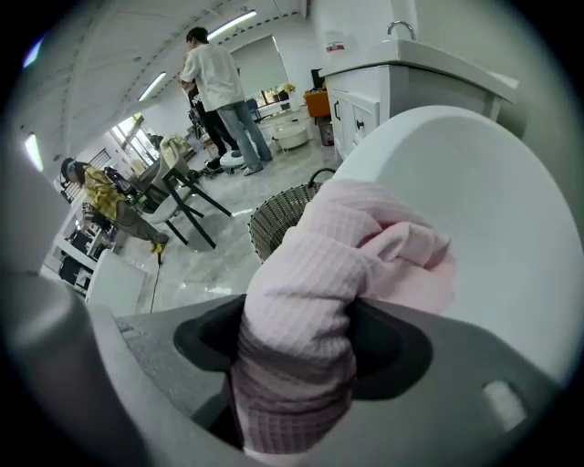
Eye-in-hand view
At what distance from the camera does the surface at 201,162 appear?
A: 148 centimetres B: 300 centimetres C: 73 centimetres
B
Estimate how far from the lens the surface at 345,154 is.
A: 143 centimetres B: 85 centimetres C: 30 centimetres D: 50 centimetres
B
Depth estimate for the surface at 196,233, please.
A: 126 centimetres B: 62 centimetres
A
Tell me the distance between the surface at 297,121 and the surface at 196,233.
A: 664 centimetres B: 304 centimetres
B
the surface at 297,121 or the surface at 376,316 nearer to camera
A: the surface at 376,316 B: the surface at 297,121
A
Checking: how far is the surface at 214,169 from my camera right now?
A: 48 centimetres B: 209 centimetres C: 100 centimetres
B
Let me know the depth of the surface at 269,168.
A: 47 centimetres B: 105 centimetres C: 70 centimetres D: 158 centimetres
D
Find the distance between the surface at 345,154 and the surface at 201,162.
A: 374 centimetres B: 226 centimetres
A
